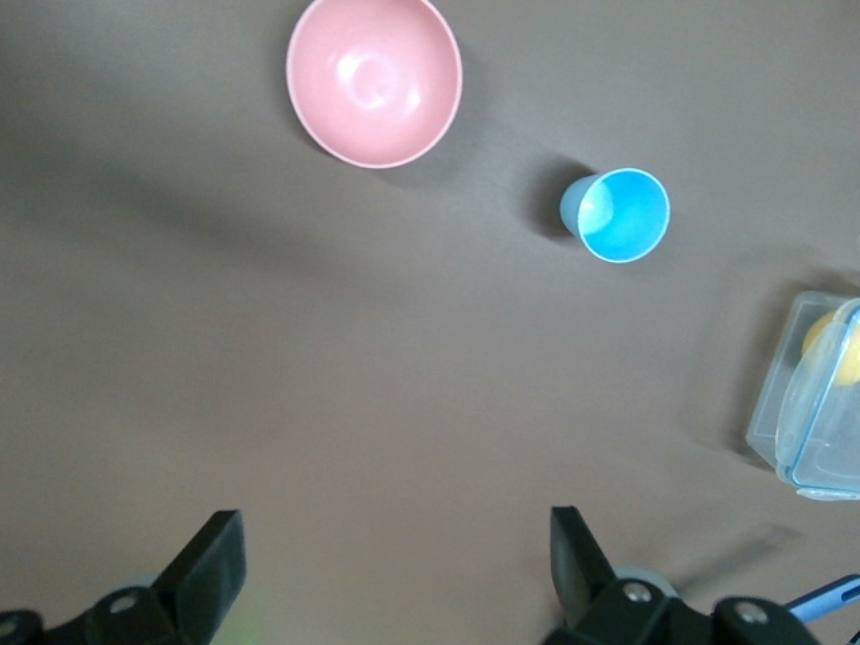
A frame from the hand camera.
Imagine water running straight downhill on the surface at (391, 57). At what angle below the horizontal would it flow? about 16 degrees
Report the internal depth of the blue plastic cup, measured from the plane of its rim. about 75 mm
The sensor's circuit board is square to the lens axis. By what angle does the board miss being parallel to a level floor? about 19 degrees
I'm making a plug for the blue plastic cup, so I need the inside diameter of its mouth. about 68 mm
